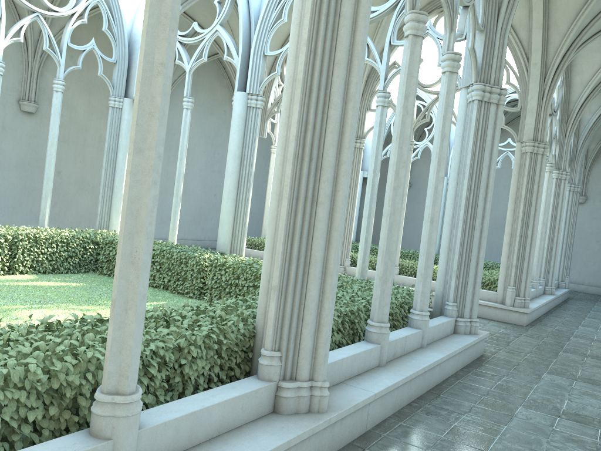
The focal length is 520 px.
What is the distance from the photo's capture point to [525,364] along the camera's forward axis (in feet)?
25.6

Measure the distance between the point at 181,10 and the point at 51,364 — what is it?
11.4 metres

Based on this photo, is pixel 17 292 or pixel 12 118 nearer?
pixel 17 292

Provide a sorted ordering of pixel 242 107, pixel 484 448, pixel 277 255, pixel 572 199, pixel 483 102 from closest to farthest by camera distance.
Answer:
pixel 277 255, pixel 484 448, pixel 483 102, pixel 242 107, pixel 572 199

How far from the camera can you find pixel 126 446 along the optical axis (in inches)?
105

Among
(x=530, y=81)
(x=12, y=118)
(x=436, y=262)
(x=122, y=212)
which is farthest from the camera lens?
(x=436, y=262)

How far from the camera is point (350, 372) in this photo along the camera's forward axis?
192 inches

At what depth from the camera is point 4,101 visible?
1423cm

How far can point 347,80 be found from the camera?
12.9 feet

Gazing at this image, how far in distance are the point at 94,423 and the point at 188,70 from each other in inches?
383

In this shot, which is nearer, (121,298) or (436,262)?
(121,298)

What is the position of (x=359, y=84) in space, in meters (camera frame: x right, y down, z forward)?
(0.44, -1.06, 3.93)

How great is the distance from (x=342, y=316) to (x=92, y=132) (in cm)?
1372

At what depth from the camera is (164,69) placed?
2640 mm

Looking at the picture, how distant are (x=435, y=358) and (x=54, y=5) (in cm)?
1388

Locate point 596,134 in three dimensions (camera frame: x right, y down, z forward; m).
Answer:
(12.31, -3.77, 21.65)

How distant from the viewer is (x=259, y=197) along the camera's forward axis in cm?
2417

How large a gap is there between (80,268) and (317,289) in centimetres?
852

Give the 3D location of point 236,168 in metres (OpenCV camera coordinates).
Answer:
(-1.26, -1.11, 10.18)

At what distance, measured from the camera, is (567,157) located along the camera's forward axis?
15581 millimetres

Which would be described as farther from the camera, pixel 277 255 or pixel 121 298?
pixel 277 255

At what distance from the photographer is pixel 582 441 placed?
498 cm

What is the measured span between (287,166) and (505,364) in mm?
5545
